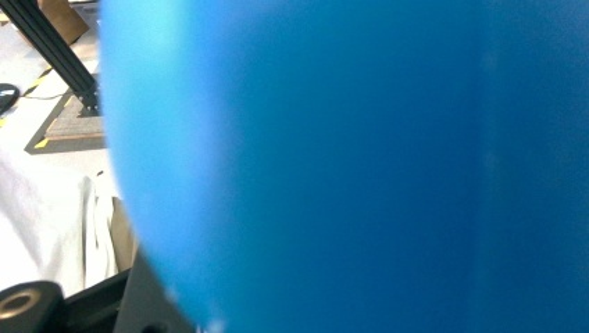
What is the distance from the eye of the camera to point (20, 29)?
1166 millimetres

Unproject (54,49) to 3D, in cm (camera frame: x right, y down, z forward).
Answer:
(-99.4, -48.7, 124.6)

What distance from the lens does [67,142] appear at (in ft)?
4.019

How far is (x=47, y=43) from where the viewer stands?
1220 mm

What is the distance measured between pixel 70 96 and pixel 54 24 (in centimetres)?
44.6

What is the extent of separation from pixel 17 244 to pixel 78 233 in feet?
0.223

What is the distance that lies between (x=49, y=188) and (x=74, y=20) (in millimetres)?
1916

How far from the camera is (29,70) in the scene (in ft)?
5.389

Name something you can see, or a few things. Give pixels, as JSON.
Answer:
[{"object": "bottle wall", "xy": [347, 167]}]

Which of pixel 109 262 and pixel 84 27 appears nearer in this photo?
pixel 109 262

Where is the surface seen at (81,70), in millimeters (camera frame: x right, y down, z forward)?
(-962, -435, 1356)

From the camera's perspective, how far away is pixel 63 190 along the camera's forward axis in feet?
1.095

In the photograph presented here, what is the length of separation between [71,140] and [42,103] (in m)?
0.392

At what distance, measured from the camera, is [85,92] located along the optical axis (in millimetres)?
1384

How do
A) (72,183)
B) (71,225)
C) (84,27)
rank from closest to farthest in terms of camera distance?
1. (71,225)
2. (72,183)
3. (84,27)

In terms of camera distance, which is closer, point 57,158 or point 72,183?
point 72,183

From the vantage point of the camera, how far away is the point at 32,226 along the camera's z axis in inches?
10.77

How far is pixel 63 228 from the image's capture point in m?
0.303
